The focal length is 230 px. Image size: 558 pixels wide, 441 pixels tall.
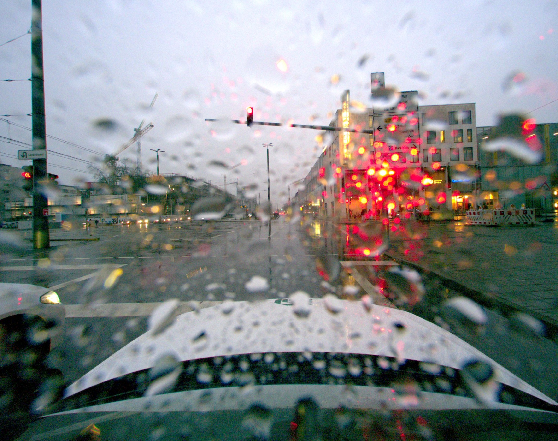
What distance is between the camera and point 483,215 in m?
15.0

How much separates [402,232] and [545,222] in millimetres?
8624

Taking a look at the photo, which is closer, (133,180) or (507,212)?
(507,212)

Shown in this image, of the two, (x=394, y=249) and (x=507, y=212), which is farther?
(x=507, y=212)

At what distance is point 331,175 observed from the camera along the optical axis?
168ft

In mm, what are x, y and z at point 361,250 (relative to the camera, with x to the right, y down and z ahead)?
(3134, 1108, 8693)

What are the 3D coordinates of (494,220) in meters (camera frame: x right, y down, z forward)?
(13.98, 0.02, 14.36)

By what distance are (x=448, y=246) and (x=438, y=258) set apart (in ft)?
7.38

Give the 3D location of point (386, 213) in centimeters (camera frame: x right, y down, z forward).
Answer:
(2662, -171, 5587)

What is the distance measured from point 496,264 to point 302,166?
2042 inches

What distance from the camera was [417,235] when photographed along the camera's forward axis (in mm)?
11696

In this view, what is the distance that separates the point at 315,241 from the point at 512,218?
141 feet

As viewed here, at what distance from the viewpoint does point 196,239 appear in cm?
1314

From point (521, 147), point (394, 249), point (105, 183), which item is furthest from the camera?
point (105, 183)

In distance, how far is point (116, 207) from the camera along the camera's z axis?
6883 cm

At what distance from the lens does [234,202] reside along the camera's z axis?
39360 mm

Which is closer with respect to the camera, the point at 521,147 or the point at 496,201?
the point at 496,201

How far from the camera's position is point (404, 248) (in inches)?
332

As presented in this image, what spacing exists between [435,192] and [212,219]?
44119mm

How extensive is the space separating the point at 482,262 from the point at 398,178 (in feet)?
139

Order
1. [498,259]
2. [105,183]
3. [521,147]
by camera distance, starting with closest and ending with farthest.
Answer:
[498,259] < [521,147] < [105,183]

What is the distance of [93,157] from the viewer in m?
11.6

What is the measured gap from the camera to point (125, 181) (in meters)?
76.4
